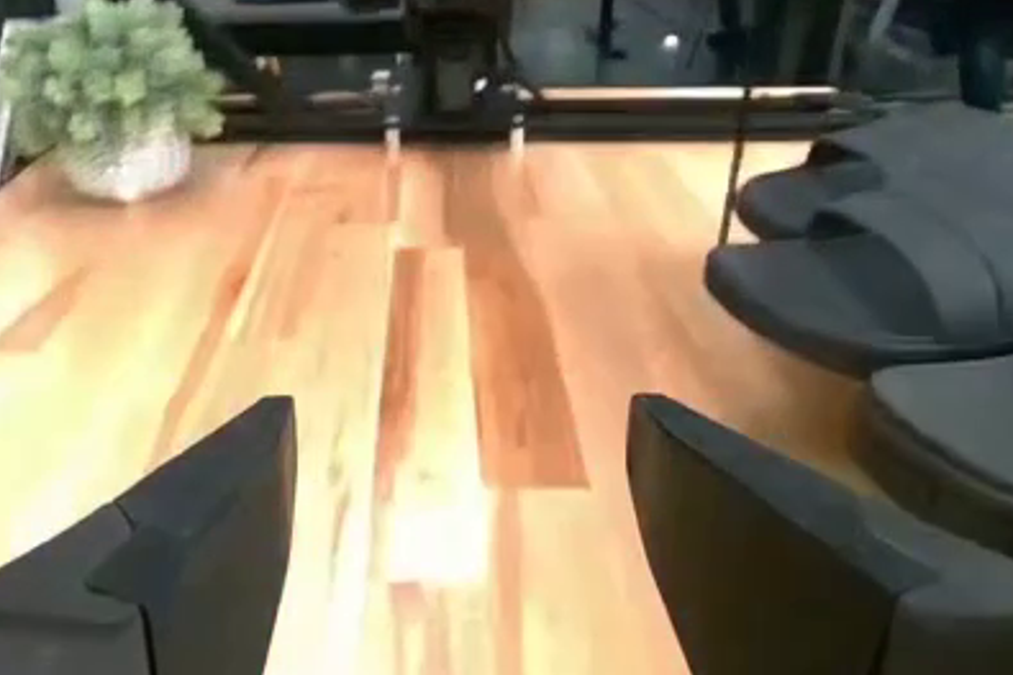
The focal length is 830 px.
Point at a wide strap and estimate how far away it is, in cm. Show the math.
Pixel: (947, 263)
Edges: (841, 201), (1001, 322)
Apparent size = √((1001 − 841)² + (322 − 201)²) = 201 px
Actual size ≈ 7.0 cm
Distance = focal length × actual size ÷ apparent size = 830 × 7.0 ÷ 201 = 28.9 cm
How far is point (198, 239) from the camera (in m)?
0.554
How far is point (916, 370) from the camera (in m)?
0.285
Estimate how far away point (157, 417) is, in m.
0.379
